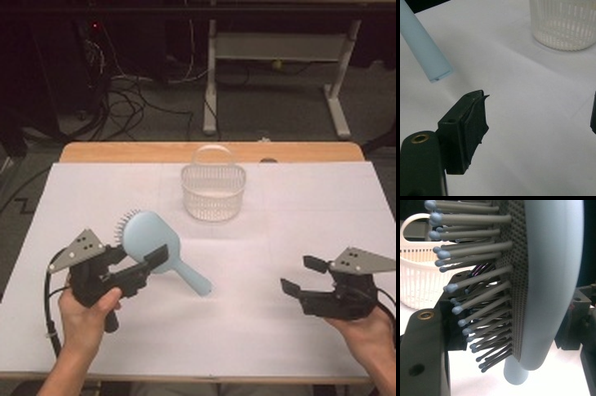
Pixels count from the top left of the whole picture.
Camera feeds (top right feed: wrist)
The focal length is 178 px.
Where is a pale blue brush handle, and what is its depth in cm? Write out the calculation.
Position in the image: (419, 43)
Edge pixels: (406, 42), (425, 30)
Size in pixels = sqrt((425 - 406)^2 + (42 - 30)^2) = 22 px
True size ≈ 2.4 cm
Depth = focal length * true size / size in pixels = 178 * 2.4 / 22 = 19.4 cm
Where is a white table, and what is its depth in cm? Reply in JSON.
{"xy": [535, 82], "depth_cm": 25.4}
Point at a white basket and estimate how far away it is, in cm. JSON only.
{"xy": [570, 22], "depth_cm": 25.6}
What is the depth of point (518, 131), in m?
0.202
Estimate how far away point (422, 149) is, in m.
0.061
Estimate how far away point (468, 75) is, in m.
0.276
